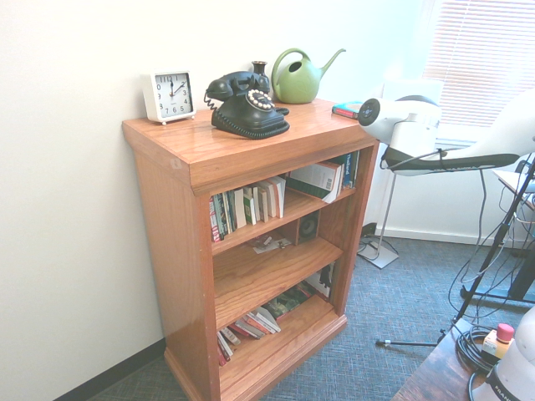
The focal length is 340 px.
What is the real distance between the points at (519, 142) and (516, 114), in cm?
4.8
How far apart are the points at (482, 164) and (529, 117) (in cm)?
11.0
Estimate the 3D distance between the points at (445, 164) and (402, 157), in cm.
8.8
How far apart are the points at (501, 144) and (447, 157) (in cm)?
9.6
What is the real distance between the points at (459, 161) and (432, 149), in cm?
9.1
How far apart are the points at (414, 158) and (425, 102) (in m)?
0.12
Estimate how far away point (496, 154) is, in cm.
61.8
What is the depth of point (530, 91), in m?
0.58
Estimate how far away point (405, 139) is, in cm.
74.6
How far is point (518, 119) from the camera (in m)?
0.58
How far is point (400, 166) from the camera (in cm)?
75.0
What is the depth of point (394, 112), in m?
0.76
